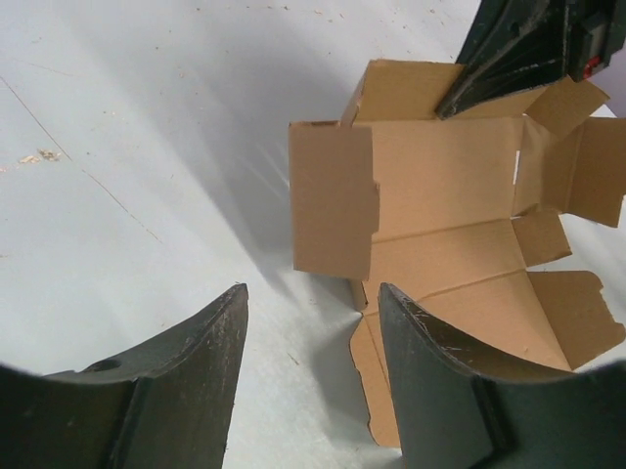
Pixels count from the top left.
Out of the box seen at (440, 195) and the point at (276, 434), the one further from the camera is the box seen at (440, 195).
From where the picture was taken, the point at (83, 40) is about 11 inches away.
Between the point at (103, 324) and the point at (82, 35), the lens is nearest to the point at (103, 324).
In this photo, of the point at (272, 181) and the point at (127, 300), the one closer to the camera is the point at (127, 300).
